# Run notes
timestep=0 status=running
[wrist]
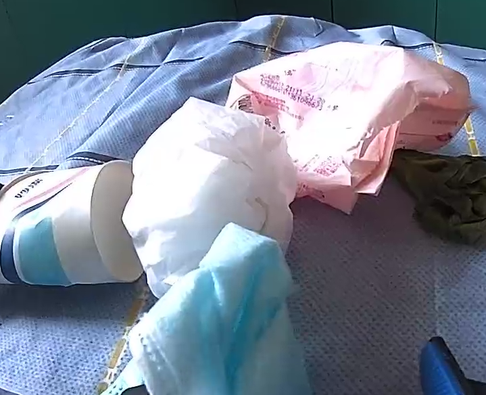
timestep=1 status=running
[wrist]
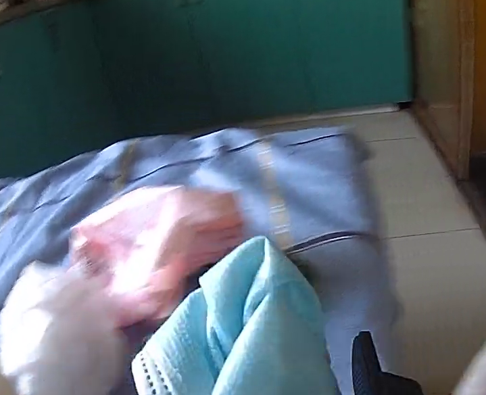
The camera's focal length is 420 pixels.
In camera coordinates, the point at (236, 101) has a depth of 1720 mm.
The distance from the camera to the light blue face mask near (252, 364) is 77 mm.
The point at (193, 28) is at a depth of 1571 mm.
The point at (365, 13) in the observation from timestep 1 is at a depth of 1462 mm.
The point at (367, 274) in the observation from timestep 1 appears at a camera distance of 230 mm.
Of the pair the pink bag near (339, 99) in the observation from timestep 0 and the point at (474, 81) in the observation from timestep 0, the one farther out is the point at (474, 81) in the observation from timestep 0.
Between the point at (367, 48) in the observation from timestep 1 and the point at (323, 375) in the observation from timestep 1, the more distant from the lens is the point at (367, 48) in the observation from timestep 1.
